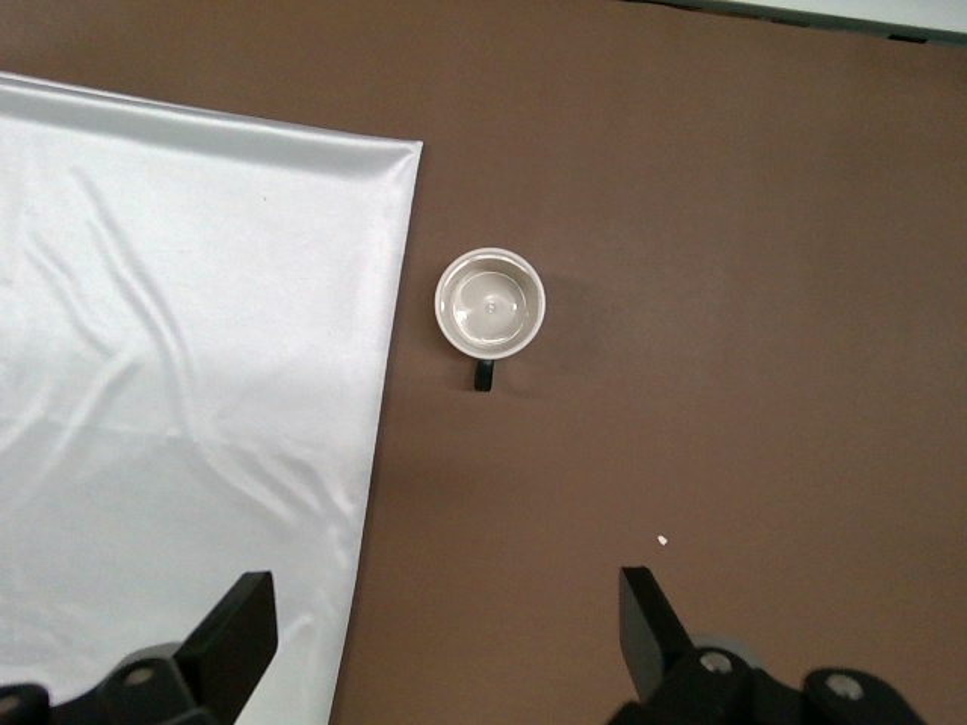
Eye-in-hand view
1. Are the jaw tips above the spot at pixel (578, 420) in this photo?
No
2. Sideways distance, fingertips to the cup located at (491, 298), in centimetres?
2.0 cm to the right
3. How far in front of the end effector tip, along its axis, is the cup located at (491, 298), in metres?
About 0.429 m
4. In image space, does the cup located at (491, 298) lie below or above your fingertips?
Above
